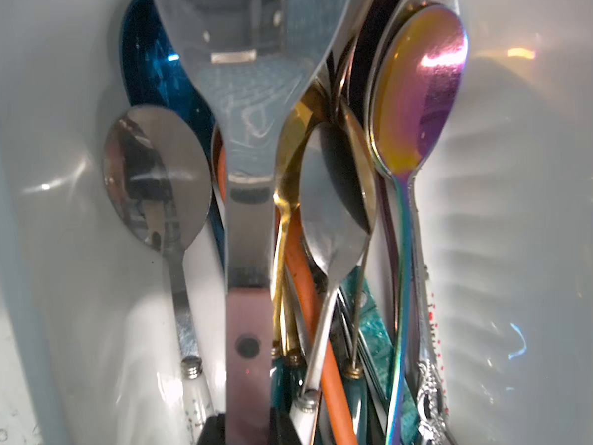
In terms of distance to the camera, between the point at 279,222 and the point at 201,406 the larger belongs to the point at 201,406.
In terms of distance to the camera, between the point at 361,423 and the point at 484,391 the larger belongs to the point at 484,391.
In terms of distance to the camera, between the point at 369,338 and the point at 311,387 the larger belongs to the point at 369,338.
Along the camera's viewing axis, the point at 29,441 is 11.9 cm out.
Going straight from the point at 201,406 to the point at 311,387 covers 5.0 cm.
